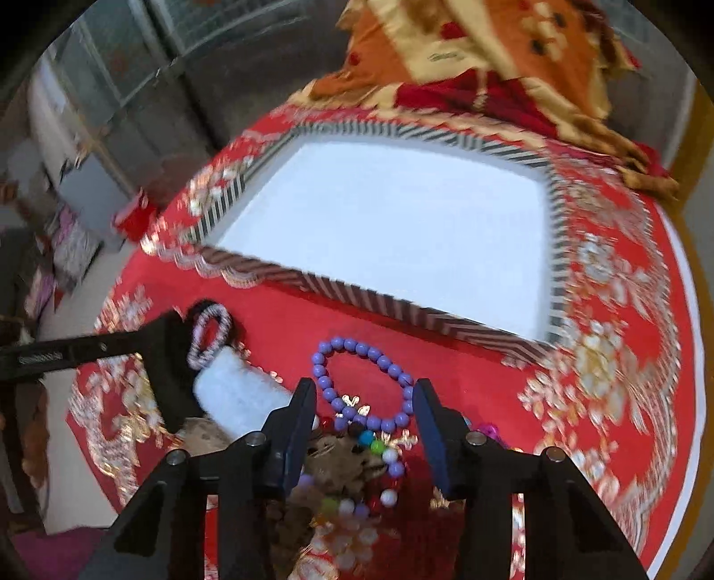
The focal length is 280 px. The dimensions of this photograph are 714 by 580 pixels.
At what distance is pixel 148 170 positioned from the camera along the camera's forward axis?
1.331 metres

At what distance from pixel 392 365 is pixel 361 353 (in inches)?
0.90

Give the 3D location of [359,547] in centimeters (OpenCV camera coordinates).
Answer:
(0.0, 15.0, 13.3)

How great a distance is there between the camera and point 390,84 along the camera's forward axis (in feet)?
1.166

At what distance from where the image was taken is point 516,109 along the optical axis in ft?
0.977

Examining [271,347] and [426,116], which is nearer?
[271,347]

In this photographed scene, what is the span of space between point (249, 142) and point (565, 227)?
0.477 m

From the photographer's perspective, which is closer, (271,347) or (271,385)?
(271,385)

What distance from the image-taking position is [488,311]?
0.617ft

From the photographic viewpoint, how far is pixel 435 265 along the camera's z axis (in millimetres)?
212

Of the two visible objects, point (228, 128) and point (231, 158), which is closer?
point (231, 158)

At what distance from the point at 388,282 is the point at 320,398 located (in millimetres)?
100

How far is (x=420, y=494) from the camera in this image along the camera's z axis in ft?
0.470

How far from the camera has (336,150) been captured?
312 mm

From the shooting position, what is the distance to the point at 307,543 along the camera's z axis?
13.4 cm

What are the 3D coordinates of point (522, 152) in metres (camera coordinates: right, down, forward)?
(0.178, -0.179, 0.223)

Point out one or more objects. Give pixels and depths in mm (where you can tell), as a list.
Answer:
- purple bead bracelet (357, 384)
- striped box (357, 290): 173 mm

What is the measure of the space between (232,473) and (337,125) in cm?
37.2
